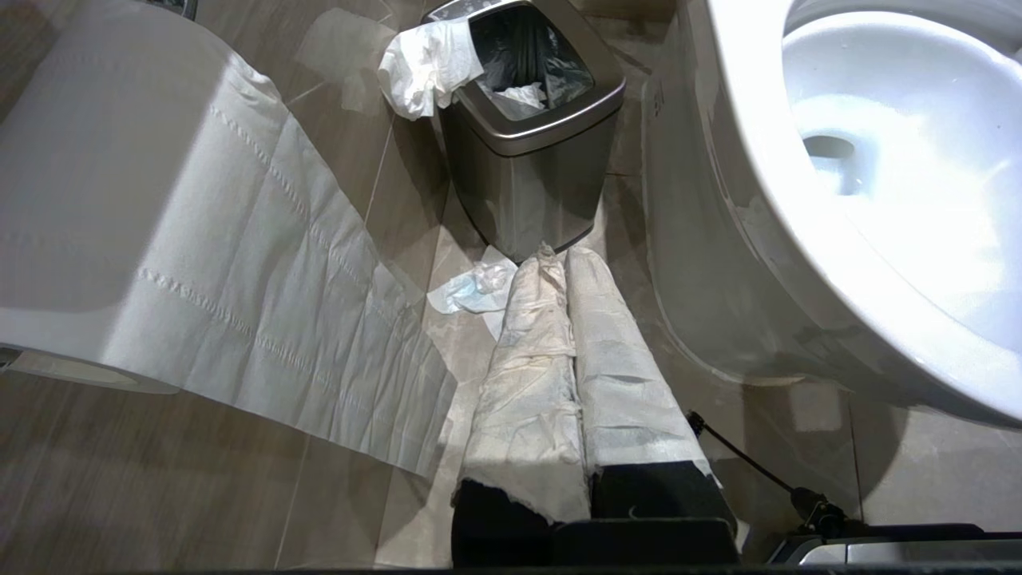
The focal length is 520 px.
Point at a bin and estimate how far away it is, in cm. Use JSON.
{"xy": [531, 151], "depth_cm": 57.2}
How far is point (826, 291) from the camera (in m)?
0.333
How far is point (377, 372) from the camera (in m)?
0.328
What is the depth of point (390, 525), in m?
0.672
